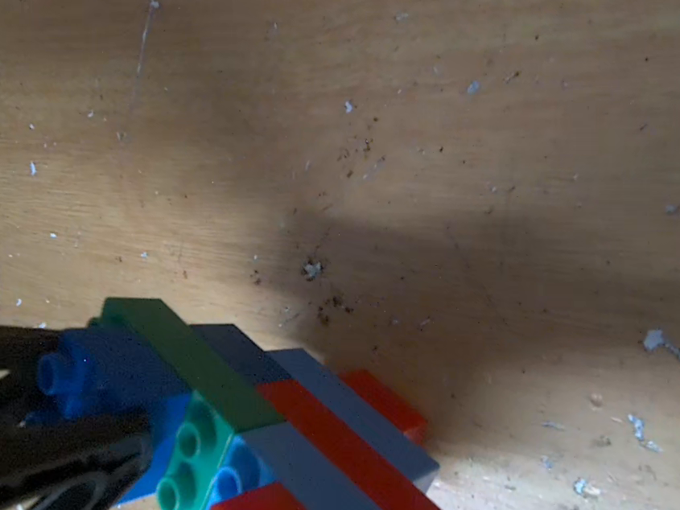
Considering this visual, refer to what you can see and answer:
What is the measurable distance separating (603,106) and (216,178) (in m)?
0.147

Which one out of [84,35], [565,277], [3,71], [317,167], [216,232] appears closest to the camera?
[565,277]

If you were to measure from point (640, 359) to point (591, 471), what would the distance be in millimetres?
34

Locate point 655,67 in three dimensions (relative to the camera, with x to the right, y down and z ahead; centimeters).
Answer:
(8.7, -4.7, 15.4)

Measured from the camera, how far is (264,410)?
0.126m

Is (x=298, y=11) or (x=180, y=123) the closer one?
(x=298, y=11)

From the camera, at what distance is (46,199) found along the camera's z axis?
0.295 metres

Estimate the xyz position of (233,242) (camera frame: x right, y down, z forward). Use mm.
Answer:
(-44, -4, 228)

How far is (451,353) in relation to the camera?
0.582 ft

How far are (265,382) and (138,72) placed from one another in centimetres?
17.7

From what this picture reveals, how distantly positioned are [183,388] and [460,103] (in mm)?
120

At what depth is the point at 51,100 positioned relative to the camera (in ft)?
0.964

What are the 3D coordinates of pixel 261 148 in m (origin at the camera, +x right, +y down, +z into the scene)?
(-0.031, -0.038, 0.222)

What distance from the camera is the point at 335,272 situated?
202 millimetres

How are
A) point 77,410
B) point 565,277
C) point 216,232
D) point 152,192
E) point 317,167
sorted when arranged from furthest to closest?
point 152,192, point 216,232, point 317,167, point 565,277, point 77,410

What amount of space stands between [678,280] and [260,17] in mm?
173

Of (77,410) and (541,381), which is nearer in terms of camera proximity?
(77,410)

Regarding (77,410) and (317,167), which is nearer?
(77,410)

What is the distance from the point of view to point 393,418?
0.172 metres

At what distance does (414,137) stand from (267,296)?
0.265ft

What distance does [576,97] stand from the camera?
0.164 meters

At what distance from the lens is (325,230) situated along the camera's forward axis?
205 millimetres

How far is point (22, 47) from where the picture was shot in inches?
12.15
